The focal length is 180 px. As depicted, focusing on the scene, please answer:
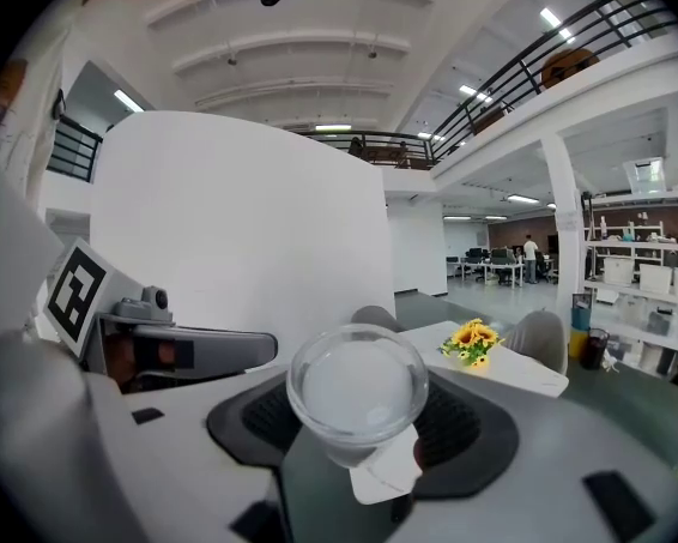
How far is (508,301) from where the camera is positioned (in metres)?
3.003

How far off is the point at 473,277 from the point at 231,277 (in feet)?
21.400

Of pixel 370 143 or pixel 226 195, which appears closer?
pixel 226 195

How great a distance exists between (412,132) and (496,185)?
12.238ft

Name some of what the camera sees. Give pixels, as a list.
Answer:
- clear cup (357, 388)

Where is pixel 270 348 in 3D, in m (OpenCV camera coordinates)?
(-0.056, 0.061, 0.135)

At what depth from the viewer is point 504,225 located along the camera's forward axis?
4.524 meters

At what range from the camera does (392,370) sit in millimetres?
72

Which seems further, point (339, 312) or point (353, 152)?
point (353, 152)

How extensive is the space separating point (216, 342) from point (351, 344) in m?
0.094

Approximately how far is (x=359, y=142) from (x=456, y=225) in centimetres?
387.3

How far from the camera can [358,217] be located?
167.1 centimetres

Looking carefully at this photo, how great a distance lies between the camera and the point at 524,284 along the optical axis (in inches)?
147.76

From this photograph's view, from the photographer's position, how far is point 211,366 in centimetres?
10.0

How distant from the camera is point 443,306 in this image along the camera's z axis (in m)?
3.310

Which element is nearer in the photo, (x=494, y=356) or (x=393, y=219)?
(x=494, y=356)

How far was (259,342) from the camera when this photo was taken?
129mm

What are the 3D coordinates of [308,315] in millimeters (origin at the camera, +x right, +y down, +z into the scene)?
(-289, 412, 1660)
